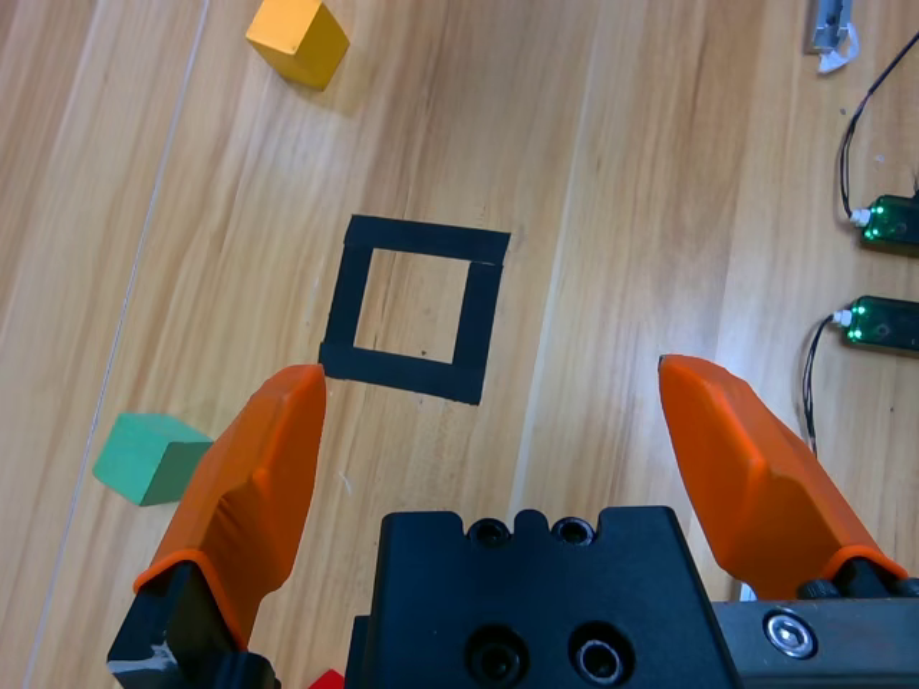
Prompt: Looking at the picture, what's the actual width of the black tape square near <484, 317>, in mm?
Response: 100 millimetres.

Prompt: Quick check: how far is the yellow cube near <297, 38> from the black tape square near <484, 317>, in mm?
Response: 204 millimetres.

